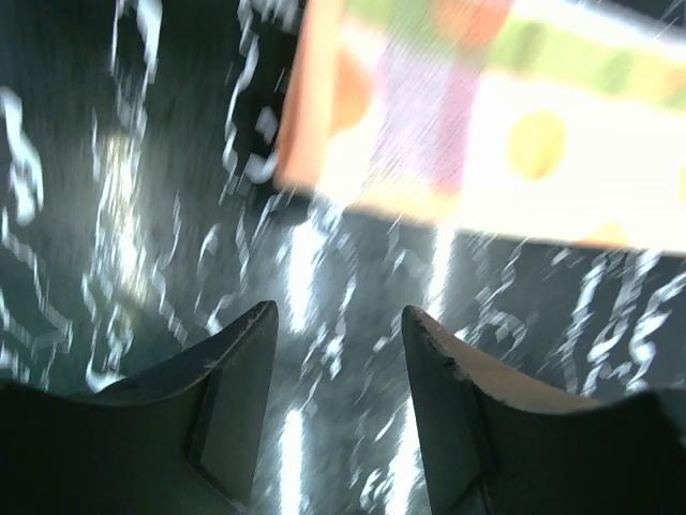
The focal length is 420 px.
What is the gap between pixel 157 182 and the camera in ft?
0.670

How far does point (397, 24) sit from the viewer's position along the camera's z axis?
0.645ft

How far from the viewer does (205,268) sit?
225 mm

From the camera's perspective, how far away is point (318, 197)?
0.746 ft

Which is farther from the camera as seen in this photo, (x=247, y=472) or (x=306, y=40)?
(x=306, y=40)

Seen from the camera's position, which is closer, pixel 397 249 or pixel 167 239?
pixel 167 239

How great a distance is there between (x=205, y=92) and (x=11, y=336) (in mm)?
159

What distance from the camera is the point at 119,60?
183mm

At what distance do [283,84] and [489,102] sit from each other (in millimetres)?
110

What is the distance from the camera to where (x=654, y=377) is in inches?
14.11

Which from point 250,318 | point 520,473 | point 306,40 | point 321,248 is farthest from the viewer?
point 321,248

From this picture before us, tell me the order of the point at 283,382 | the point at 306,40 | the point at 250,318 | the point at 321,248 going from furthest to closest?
the point at 283,382, the point at 321,248, the point at 306,40, the point at 250,318

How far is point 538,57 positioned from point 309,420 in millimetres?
257

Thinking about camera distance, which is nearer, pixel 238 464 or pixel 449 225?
pixel 238 464

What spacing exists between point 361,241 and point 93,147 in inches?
5.61

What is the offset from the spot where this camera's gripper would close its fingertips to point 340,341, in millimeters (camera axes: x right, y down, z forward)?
(-1, 31, 114)

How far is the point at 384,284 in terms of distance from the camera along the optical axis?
257 mm

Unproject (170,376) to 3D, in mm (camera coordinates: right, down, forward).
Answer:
(-34, 22, 82)

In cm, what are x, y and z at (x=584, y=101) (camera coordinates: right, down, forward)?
(13.8, -9.2, 23.8)

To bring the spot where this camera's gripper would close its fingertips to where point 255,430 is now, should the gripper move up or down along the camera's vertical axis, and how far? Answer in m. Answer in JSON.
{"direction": "down", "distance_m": 0.029}

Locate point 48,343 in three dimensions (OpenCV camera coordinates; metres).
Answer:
(-0.156, 0.043, 0.218)

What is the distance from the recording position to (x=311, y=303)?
0.249 m

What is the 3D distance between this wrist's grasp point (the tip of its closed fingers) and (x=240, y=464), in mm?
61

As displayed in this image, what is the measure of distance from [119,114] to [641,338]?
0.396 metres

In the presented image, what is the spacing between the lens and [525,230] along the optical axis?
10.17 inches

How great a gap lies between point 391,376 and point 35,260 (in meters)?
0.215

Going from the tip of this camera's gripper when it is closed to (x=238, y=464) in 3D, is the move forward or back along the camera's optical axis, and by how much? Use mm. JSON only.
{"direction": "back", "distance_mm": 49}
